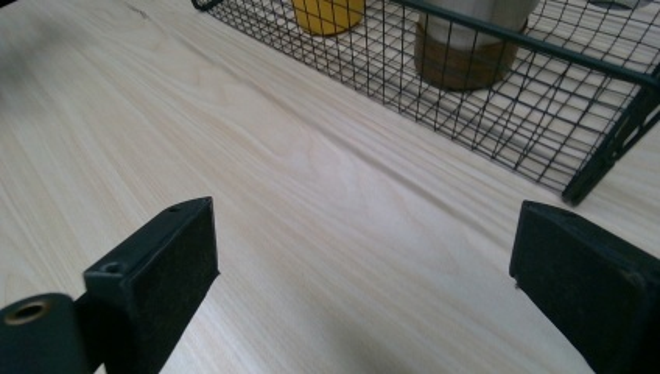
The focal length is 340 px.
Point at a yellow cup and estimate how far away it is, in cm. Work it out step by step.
Location: (326, 17)
Edge pixels: (296, 17), (361, 17)
Span in the image = 361 - 296 = 65 px
True span: about 5.6 cm
Distance from the camera = focal length * true span / span in the image = 340 * 5.6 / 65 = 29.3 cm
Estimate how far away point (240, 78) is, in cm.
27.4
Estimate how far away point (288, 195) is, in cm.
20.3
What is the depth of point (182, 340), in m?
0.16
